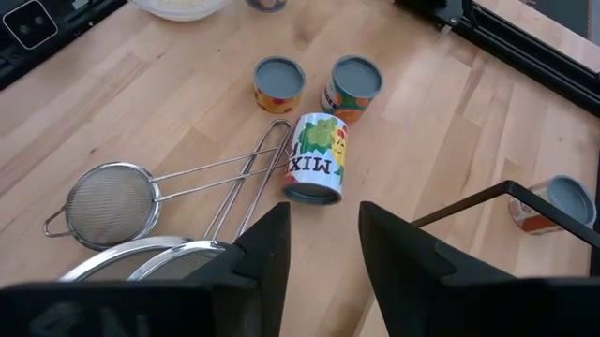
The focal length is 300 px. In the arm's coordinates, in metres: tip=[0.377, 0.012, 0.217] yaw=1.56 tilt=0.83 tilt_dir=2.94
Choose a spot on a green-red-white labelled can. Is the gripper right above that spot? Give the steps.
Green-red-white labelled can: pixel (317, 156)
Going straight down, the gripper lands at: (264, 279)
Offset right in the image ≈ 0.041 m
Offset up in the image ≈ 0.112 m
Image right, in the arm's axes = (cos(yaw), sin(yaw)) = (cos(1.56), sin(1.56)) = (0.011, 1.000)
Image up, in the arm's axes = (-sin(yaw), cos(yaw)) = (-1.000, 0.011)
Move = offset right × image right + offset up × image up = 0.041 × (0.011, 1.000) + 0.112 × (-1.000, 0.011) = (-0.112, 0.042) m
Target = tip + move = (0.377, 0.012) + (-0.112, 0.042) = (0.265, 0.054) m
Length of the move = √((-0.112)² + 0.042²) = 0.120 m
Lined up (within 0.02 m)? 0.120 ≥ 0.02, so no
